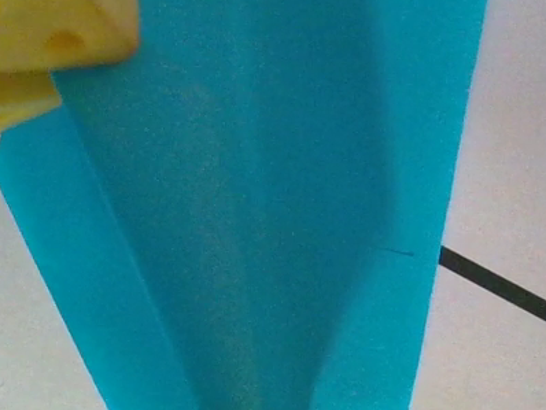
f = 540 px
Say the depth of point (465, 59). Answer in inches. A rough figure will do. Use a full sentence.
Measured from the camera, point (465, 59) is 5 inches away.

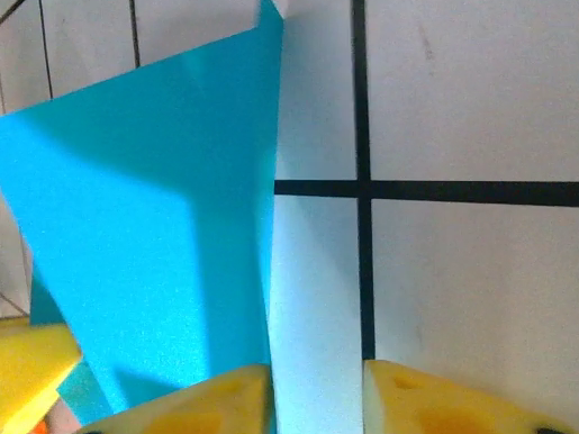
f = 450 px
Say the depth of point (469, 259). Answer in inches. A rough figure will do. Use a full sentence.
Measured from the camera, point (469, 259) is 3 inches away.

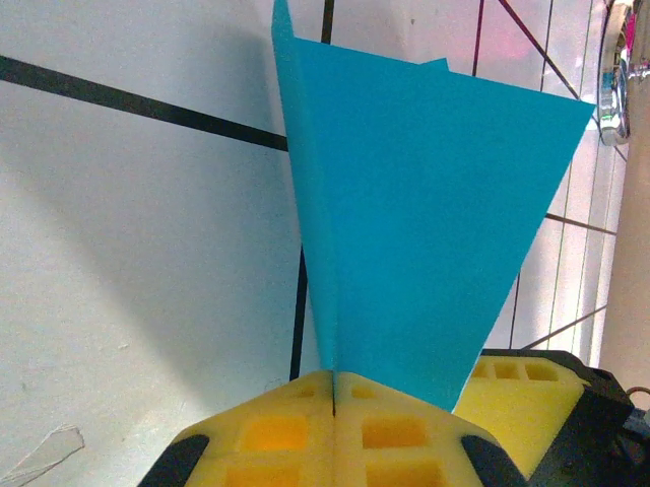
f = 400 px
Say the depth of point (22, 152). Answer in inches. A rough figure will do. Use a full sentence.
Measured from the camera, point (22, 152) is 3 inches away.

